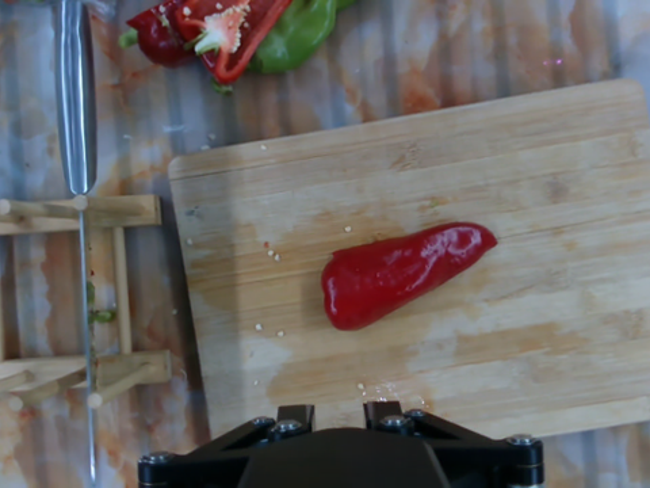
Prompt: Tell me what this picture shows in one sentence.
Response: A robot gripper is above a wooden cutting board holding a piece of red pepper, with a knife on a wooden rack to the left and more red and green peppers at the top.

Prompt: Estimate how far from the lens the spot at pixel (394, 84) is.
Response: 44.9 centimeters

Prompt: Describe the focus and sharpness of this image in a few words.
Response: Slightly soft and a bit blurry.

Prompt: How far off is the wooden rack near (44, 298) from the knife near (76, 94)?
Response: 17.2 centimeters

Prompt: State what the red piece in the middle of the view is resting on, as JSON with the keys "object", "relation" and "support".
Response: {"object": "red pepper piece", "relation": "on", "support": "wooden cutting board"}

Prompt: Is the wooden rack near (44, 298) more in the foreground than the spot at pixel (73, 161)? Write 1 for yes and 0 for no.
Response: 0

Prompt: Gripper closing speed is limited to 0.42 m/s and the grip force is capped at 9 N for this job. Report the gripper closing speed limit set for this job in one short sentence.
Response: The gripper closing speed limit is 0.42 m/s.

